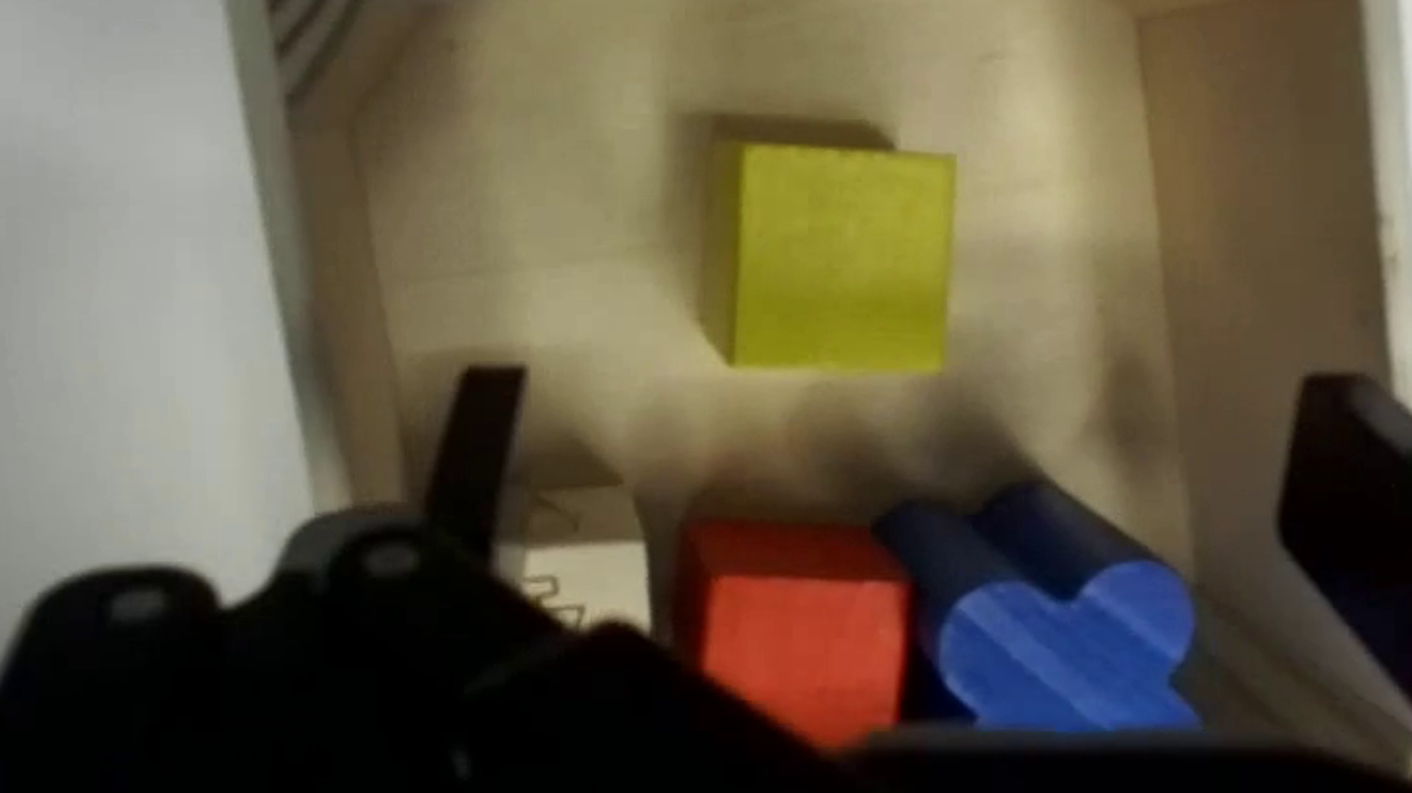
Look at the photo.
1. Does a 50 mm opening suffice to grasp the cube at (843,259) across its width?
Yes.
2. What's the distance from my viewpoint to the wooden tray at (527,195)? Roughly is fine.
217 mm.
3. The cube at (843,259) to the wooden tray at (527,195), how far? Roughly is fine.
52 mm.
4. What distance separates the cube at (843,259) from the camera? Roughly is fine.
192 mm.
